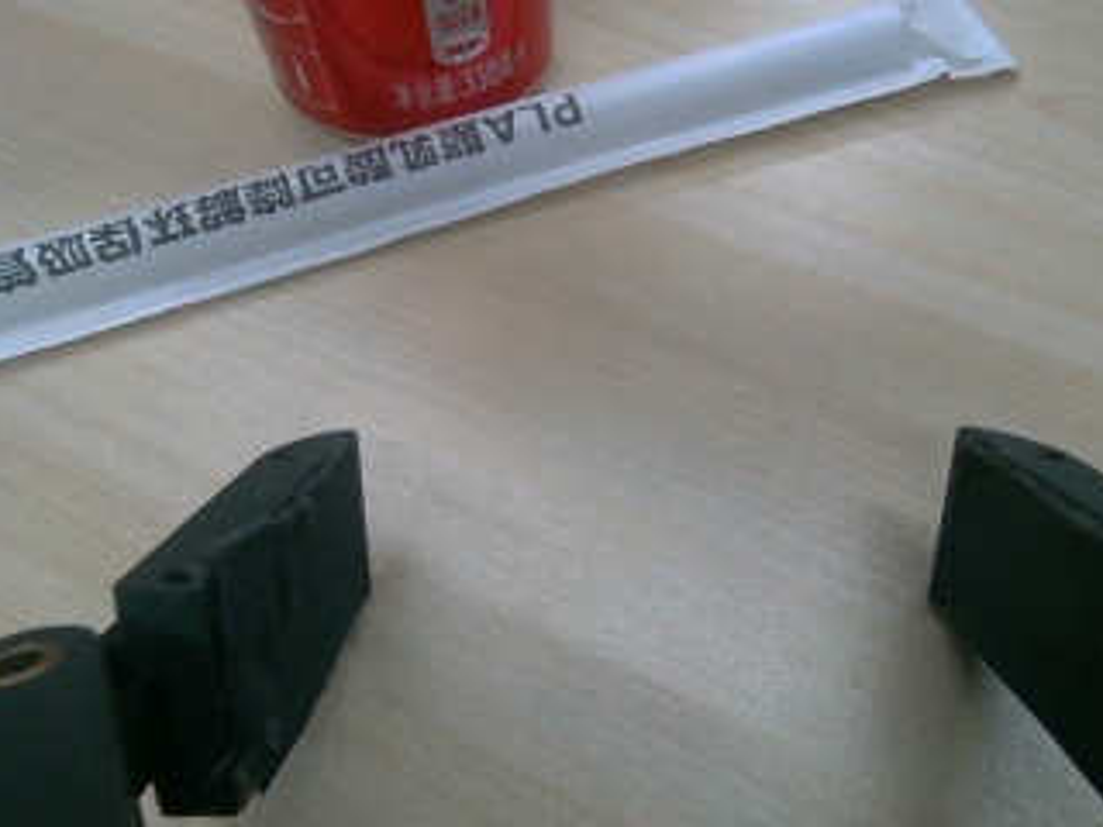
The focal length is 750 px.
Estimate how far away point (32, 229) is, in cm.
13.7
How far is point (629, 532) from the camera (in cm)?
10.8
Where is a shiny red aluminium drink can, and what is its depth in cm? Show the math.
Position in the image: (387, 63)
Endpoints: (274, 68), (542, 68)
Apparent span = 542 - 274 = 268 px
Actual span ≈ 4.9 cm
Distance = focal length · actual span / apparent span = 750 · 4.9 / 268 = 13.7 cm
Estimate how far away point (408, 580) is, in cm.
10.5
